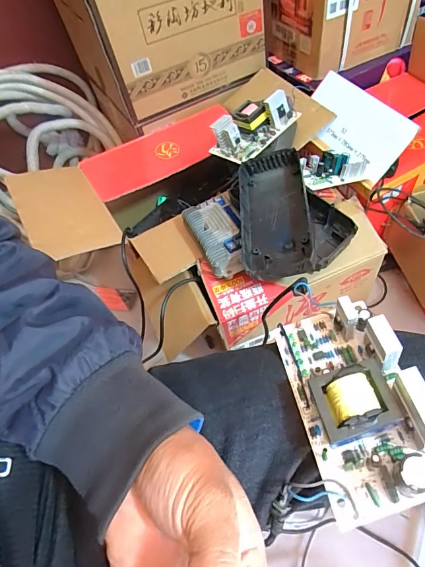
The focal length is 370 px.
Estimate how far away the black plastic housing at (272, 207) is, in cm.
59.4
